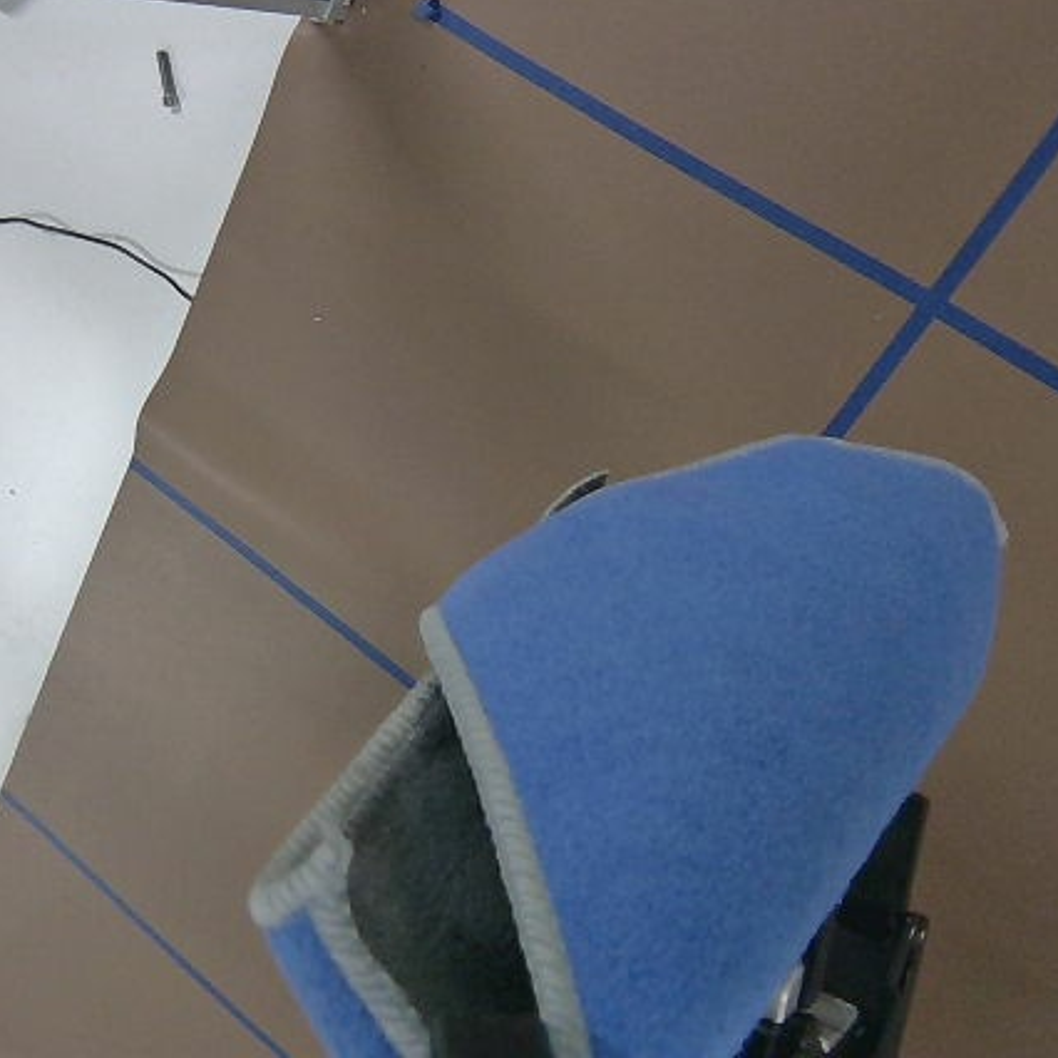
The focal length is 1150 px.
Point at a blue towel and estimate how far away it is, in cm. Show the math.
Pixel: (684, 704)
Opposite edges: (425, 620), (846, 887)
Apparent size = sqrt((846 - 425)^2 + (887 - 620)^2) = 499 px
Real size: about 8.1 cm
Depth = focal length * real size / apparent size = 1150 * 8.1 / 499 = 18.7 cm
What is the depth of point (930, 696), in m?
0.211
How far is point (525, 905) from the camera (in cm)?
16.4
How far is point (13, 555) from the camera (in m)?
1.134
